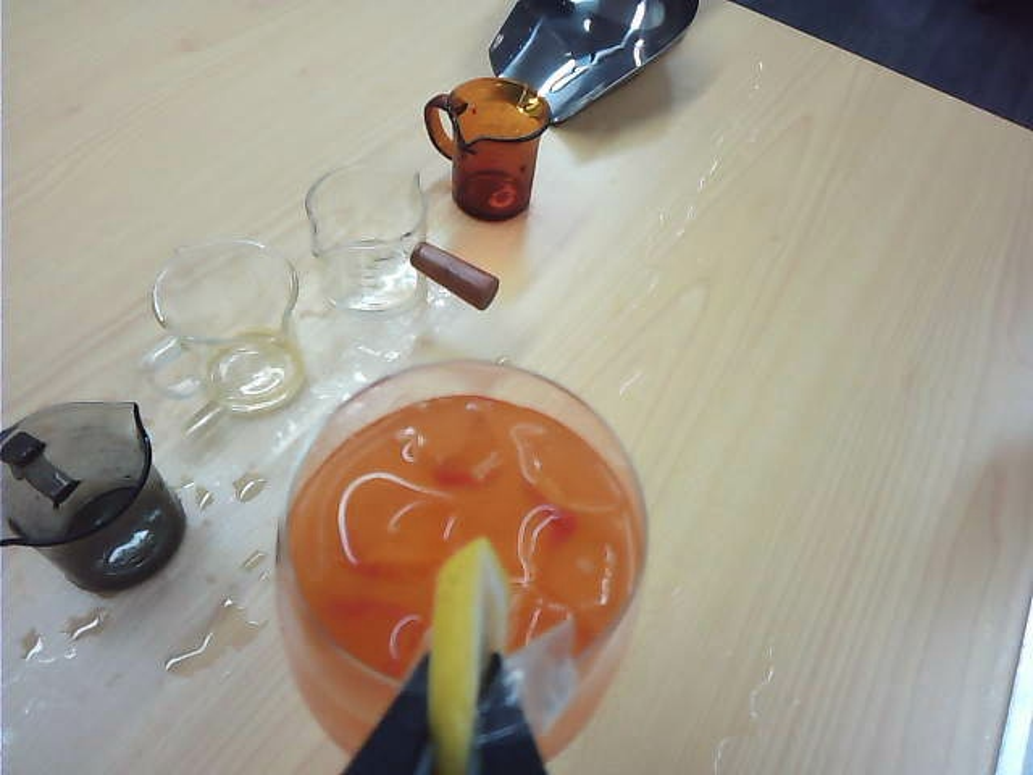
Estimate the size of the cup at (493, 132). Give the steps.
True size: about 7.7 cm
Edges: (473, 81), (523, 208)
Apparent size = sqrt((523 - 473)^2 + (208 - 81)^2) = 136 px
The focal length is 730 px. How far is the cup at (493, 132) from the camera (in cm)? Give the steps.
Depth = focal length * true size / apparent size = 730 * 7.7 / 136 = 41.3 cm
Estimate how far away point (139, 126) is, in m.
0.46
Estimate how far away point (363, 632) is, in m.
0.13
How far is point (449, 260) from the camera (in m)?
0.37
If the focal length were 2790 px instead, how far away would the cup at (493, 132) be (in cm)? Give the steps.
Depth = focal length * true size / apparent size = 2790 * 7.7 / 136 = 158.0 cm
